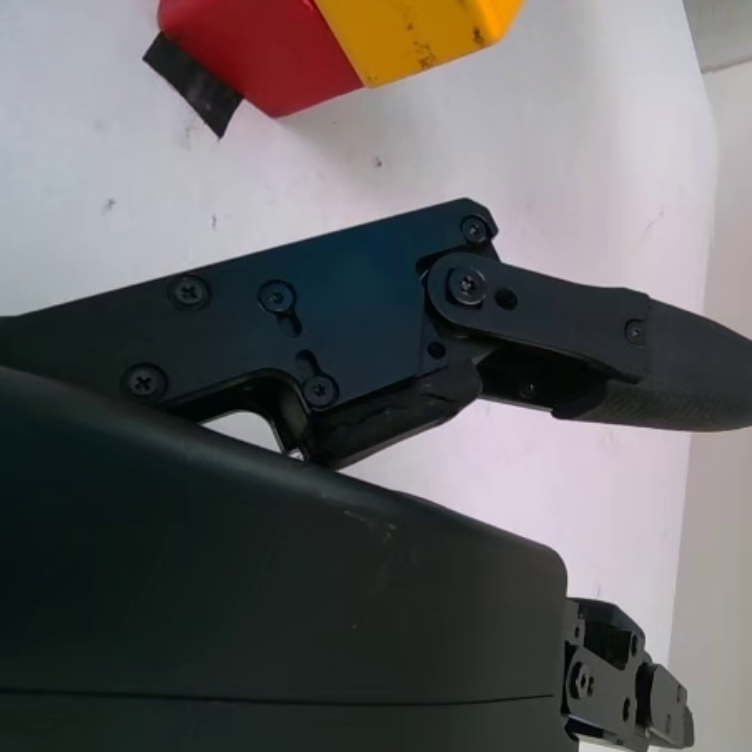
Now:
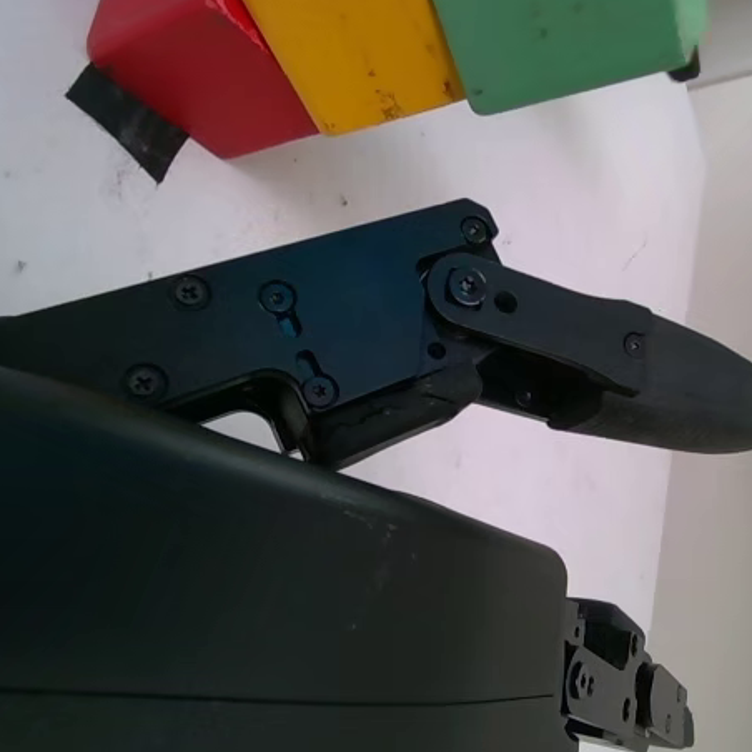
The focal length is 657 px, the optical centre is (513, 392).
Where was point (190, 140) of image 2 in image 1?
[245, 101]
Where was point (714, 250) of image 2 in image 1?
[731, 231]
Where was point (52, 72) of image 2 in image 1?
[127, 37]
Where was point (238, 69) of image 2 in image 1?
[290, 29]
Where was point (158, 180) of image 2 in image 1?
[220, 135]
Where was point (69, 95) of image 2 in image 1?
[145, 58]
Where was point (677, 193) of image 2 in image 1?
[693, 171]
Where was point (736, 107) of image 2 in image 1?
[751, 88]
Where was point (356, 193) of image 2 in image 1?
[390, 154]
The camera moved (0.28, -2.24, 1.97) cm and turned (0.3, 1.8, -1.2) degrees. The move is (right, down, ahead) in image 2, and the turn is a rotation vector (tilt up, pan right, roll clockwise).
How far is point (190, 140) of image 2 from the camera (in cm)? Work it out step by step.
In image 1: (245, 101)
Lens distortion: small
Corrected for the turn = (245, 101) rotated by (-0.3, -1.8, 1.2) degrees = (227, 95)
Shift in y = 95 − 140 = -45 px
Pixels from centre = 95 − 392 = -297 px
Depth = (focal length × move down − pixels from centre × move ahead) ÷ shift = (657 × (-2.24) − (-297) × 1.97) ÷ (-45) = (-1471.68 − (-585.09)) ÷ (-45) = -886.59 ÷ (-45) = 19.7 cm
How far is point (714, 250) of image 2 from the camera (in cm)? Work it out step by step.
In image 1: (731, 231)
Lens distortion: small
Corrected for the turn = (731, 231) rotated by (-0.3, -1.8, 1.2) degrees = (711, 241)
Shift in y = 241 − 250 = -9 px, too small to triangulate
Estimated depth ≈ 124.9 cm
